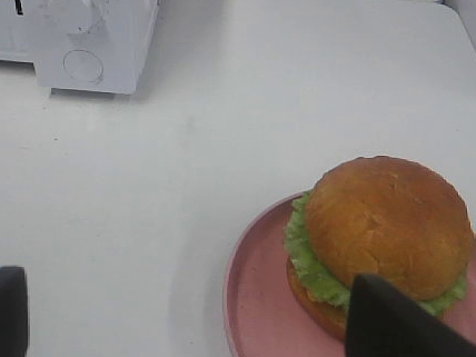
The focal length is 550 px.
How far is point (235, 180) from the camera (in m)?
0.46
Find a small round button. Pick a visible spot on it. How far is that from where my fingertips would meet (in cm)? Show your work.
Where the fingertips would meet: pixel (195, 309), depth ~ 12.0 cm
Small round button: pixel (83, 67), depth ~ 49.4 cm
Ahead = object depth - fingertip depth = 49.4 - 12.0 = 37.4 cm
Right of the fingertips ~ -9.8 cm
Down from the fingertips ~ -11.8 cm
Total distance = sqrt(ahead**2 + right**2 + down**2) = sqrt(37.4**2 + (-9.8)**2 + (-11.8)**2) = 40.4 cm
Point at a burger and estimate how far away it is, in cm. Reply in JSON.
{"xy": [385, 217], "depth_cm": 31.3}
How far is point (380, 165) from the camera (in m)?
0.34
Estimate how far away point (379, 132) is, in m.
0.51
